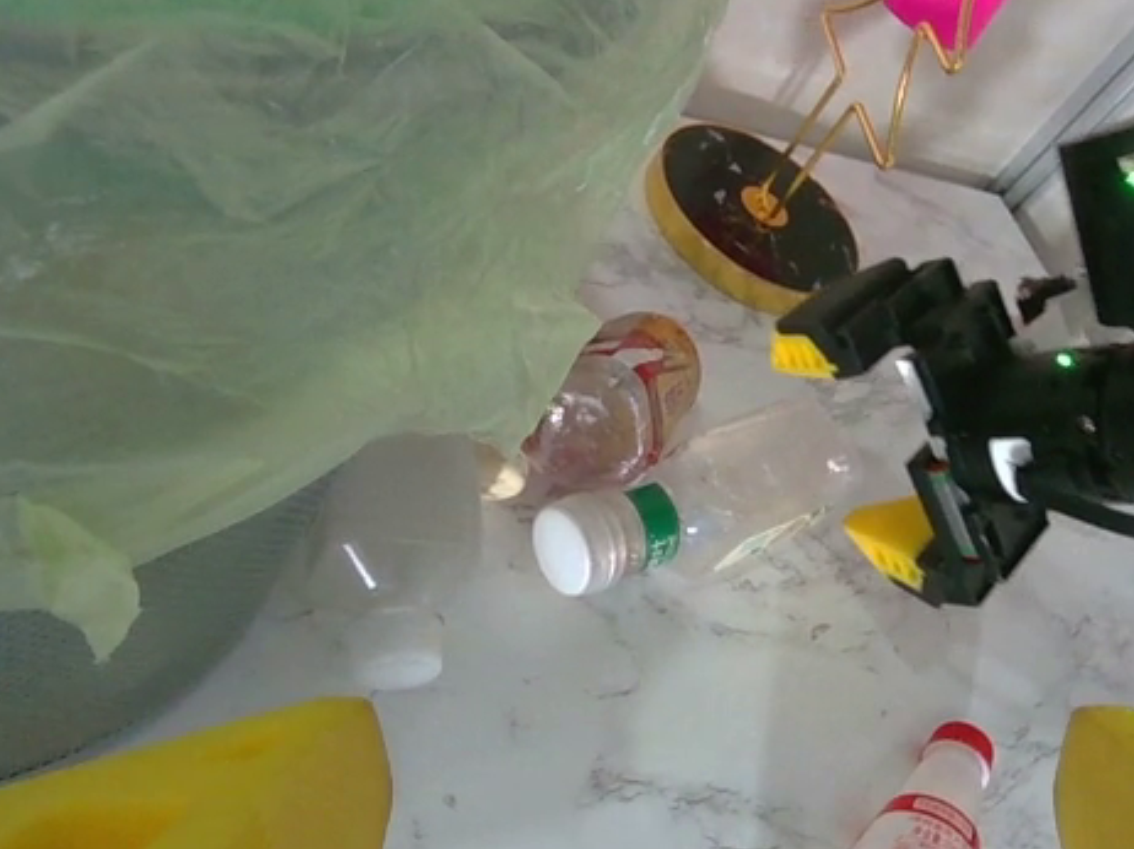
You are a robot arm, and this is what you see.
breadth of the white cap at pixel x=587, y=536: 1.8 inches
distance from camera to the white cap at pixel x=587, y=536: 14.9 inches
